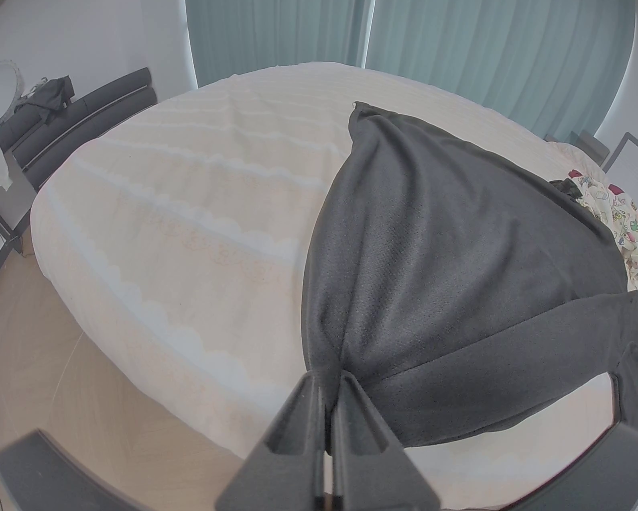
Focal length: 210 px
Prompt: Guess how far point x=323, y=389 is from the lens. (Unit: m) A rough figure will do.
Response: 0.07 m

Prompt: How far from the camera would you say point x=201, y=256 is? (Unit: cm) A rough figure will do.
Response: 13 cm

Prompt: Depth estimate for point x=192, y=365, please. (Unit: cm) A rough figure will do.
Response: 9 cm

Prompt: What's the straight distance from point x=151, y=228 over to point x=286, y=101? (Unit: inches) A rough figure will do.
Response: 14 in

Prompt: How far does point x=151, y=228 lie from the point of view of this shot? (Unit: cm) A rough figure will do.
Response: 14 cm

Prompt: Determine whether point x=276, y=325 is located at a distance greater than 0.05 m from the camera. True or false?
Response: true

